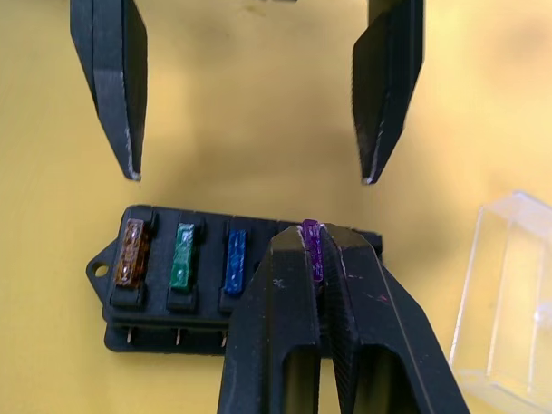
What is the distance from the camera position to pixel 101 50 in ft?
0.314

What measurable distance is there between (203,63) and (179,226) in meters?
0.097

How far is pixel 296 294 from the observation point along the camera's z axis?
0.213 feet

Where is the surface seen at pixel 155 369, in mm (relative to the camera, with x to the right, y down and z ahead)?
(-43, 58, 127)

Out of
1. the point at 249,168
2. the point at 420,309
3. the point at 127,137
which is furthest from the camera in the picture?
the point at 249,168

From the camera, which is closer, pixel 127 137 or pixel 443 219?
pixel 127 137

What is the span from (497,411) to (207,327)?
0.124 m

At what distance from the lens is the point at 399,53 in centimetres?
10.7

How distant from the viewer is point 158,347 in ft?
0.380

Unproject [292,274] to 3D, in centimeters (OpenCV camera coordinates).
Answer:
(0.3, 1.3, 6.9)

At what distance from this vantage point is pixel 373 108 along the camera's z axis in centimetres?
11.4

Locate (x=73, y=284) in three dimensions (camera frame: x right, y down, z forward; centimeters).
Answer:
(-7.3, 2.8, 12.8)

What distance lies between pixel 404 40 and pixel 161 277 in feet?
0.345

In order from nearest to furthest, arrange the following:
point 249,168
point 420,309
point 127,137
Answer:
point 420,309 < point 127,137 < point 249,168

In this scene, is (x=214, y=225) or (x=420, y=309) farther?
(x=214, y=225)

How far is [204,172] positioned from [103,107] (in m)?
0.059

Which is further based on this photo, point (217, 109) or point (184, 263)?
point (217, 109)

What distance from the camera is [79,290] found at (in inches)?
5.06

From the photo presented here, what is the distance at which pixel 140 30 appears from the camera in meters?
0.112

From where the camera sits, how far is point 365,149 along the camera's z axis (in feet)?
0.391

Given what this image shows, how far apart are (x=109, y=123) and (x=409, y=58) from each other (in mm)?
91

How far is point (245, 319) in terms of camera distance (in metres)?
0.064

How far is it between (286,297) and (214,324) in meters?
0.056
